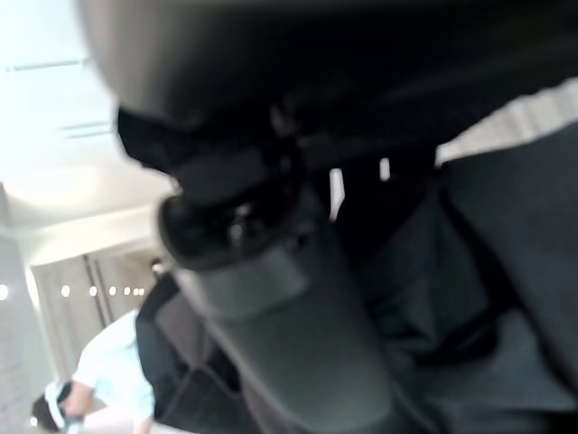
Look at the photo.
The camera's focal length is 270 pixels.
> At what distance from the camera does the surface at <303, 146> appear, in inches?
Roughly 3.1 in.
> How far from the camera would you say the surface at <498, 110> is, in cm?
Roughly 6.9 cm.
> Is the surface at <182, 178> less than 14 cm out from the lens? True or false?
True
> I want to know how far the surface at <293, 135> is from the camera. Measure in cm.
It's about 7.5 cm away.
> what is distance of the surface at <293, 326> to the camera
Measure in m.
Approximately 0.076 m.
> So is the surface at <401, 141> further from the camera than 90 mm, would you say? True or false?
False
